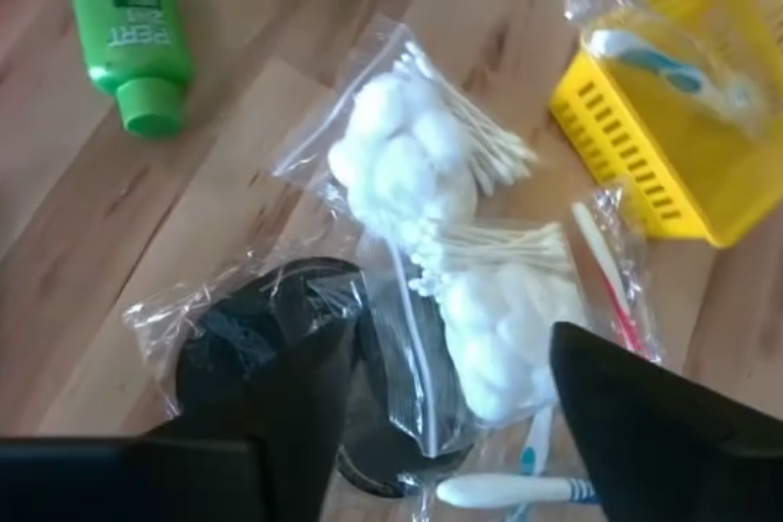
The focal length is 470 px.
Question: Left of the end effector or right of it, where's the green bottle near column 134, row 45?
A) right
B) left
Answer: B) left

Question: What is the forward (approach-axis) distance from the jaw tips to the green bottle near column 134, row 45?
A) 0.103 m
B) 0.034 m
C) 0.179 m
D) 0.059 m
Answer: A) 0.103 m

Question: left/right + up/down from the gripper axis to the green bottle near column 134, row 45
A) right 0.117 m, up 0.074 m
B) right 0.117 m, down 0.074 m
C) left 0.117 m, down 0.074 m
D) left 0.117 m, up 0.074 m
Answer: D) left 0.117 m, up 0.074 m

